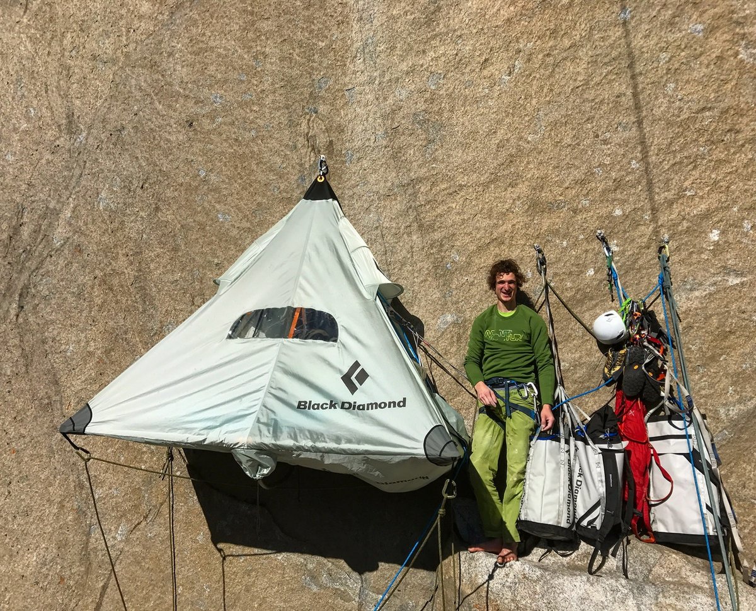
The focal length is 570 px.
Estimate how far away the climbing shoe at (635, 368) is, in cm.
365.8
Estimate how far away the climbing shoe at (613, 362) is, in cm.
385.7
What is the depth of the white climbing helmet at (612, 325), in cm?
379.3
